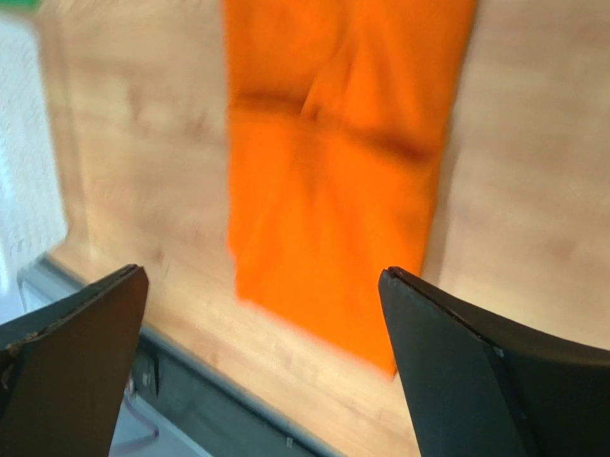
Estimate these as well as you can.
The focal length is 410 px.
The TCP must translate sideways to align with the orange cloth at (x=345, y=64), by 5.1 cm right.
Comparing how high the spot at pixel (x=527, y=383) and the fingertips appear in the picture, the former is lower.
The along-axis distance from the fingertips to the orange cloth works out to 15.2 cm.
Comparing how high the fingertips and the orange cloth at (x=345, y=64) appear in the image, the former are lower.
